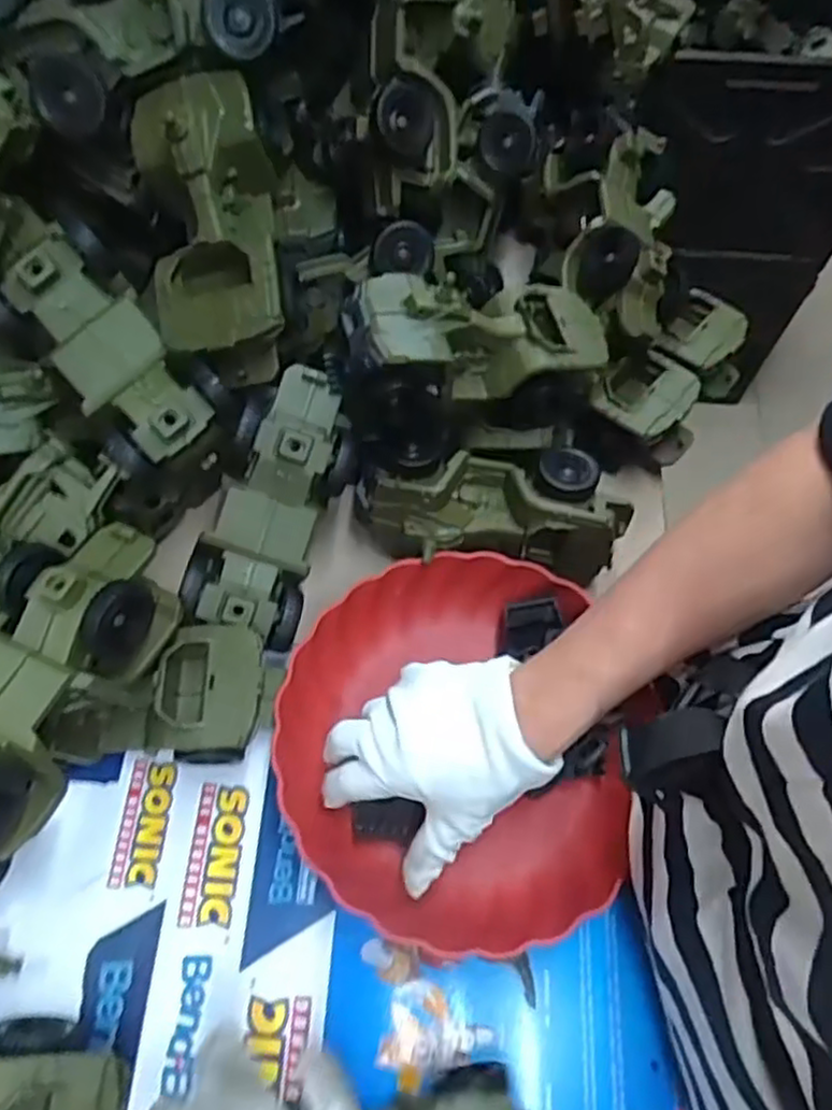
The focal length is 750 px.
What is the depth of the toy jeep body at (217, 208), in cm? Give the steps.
Opposite edges: (191, 74), (235, 387)
Actual size ≈ 19.8 cm
Size in the image = sqrt((235 - 191)^2 + (387 - 74)^2) = 316 px
Distance = focal length * actual size / size in the image = 750 * 19.8 / 316 = 47.0 cm
